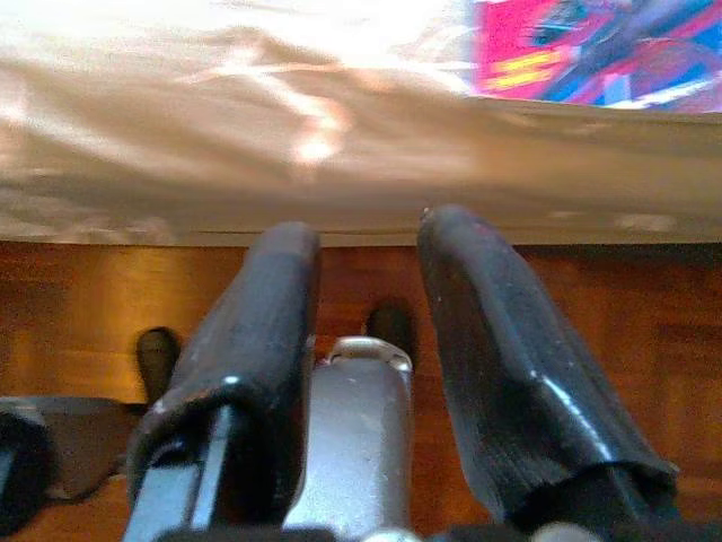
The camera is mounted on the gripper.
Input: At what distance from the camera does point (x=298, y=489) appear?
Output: ~6.8 cm.
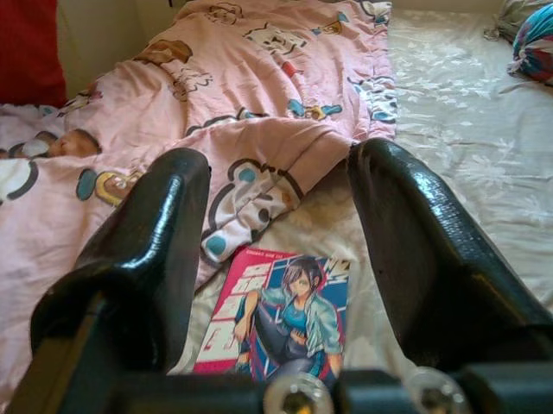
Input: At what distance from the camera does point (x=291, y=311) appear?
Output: ~39.7 cm.
